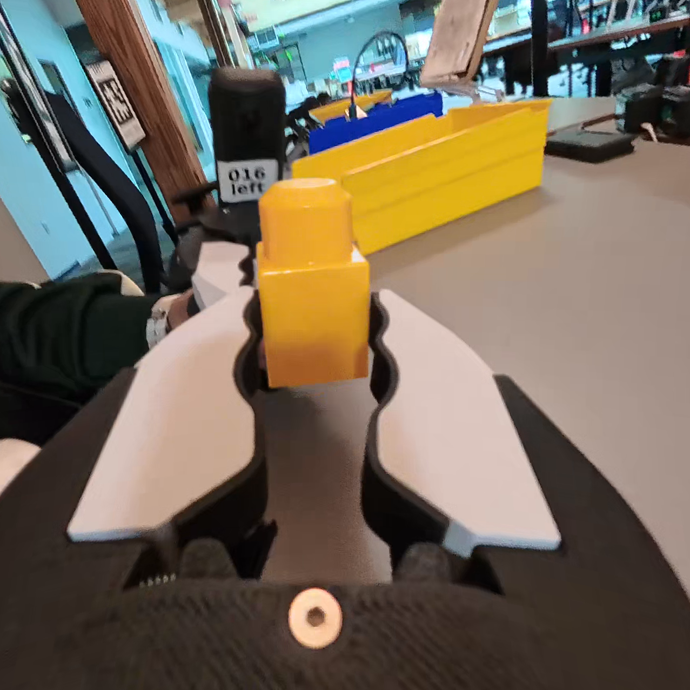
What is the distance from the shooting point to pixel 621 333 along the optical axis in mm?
303

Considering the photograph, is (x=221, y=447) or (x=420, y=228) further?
(x=420, y=228)

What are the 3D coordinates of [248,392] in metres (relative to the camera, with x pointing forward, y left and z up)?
(0.104, 0.024, -0.011)

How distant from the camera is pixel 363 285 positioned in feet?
0.406

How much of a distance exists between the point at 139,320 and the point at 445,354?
1.037 ft

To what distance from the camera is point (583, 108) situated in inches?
34.48

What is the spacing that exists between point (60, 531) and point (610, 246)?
0.455m

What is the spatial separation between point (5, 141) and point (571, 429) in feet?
16.078

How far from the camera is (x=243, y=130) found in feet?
0.824

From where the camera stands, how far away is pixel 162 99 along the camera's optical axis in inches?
63.56

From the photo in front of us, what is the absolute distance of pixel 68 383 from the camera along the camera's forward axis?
1.180 feet

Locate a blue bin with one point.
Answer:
(372, 125)

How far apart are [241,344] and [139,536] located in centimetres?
4.7

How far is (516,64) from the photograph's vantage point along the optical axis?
391.7 centimetres

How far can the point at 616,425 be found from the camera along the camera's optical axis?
0.243 meters

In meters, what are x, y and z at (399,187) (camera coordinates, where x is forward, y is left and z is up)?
(0.490, -0.060, 0.183)
